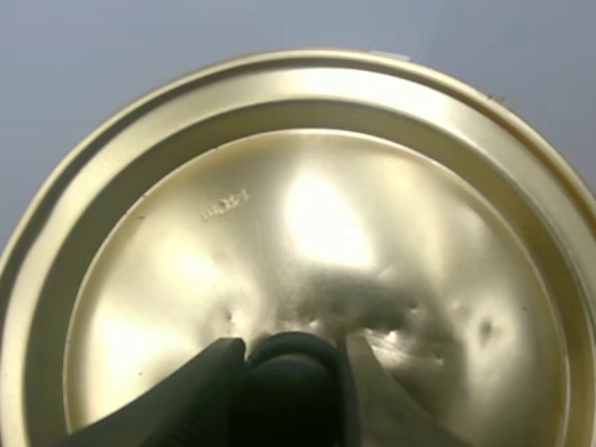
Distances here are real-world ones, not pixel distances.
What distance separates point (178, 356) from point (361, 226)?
0.205 feet

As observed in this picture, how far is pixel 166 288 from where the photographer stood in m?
0.15

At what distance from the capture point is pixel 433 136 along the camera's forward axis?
131mm

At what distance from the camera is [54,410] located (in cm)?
14.8

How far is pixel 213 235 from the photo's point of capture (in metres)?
0.15

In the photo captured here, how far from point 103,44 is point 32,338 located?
23.3cm

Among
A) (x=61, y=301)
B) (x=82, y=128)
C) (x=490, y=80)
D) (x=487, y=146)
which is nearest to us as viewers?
(x=487, y=146)

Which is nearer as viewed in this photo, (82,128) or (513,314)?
(513,314)

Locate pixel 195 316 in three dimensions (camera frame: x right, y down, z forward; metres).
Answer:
(-0.028, 0.026, 0.145)

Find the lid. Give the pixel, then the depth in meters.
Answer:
(311, 233), 0.141 meters

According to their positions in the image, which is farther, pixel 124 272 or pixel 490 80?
pixel 490 80

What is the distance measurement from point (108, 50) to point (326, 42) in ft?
0.49

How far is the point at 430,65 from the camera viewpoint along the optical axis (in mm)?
422

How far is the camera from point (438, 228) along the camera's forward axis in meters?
0.14

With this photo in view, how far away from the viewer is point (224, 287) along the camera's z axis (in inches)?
5.70

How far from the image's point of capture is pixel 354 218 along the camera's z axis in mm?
139

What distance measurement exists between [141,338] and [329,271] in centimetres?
5.7

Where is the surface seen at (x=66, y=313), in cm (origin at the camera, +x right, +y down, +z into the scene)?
(-6.5, 2.5, 15.0)
